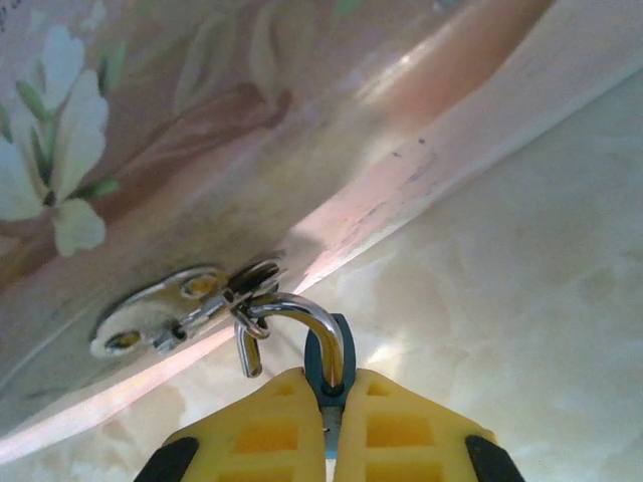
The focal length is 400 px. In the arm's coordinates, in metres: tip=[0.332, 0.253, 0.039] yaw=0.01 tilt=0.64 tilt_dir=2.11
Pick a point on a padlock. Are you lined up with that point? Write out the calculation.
Padlock: pixel (323, 359)
Spot straight below the gripper: (357, 368)
Offset right in the image ≈ 0.003 m
Offset up in the image ≈ 0.010 m
Image right, in the arm's axes = (cos(yaw), sin(yaw)) = (cos(0.01), sin(0.01)) = (1.000, 0.010)
Image up, in the arm's axes = (-sin(yaw), cos(yaw)) = (-0.010, 1.000)
Move = offset right · image right + offset up · image up = 0.003 · (1.000, 0.010) + 0.010 · (-0.010, 1.000) = (0.003, 0.010) m
Target = tip + move = (0.332, 0.253) + (0.003, 0.010) = (0.335, 0.263) m
Distance to move = √(0.003² + 0.010²) = 0.010 m
Lined up (within 0.02 m)? 0.010 < 0.02, so yes
